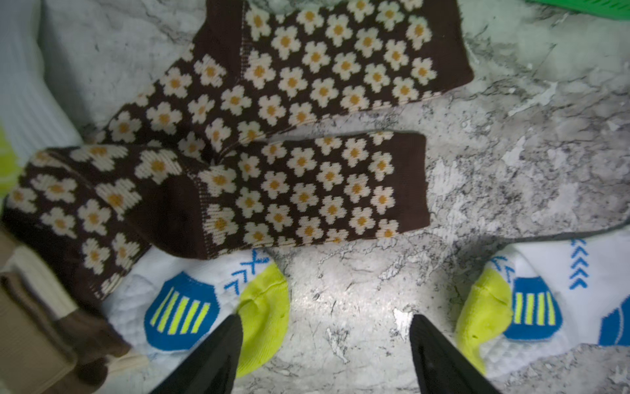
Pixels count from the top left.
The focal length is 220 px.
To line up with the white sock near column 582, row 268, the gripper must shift right.
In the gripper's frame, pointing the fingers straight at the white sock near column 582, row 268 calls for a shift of 21.1 cm right and 3.8 cm down.
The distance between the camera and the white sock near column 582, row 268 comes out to 17.7 cm.
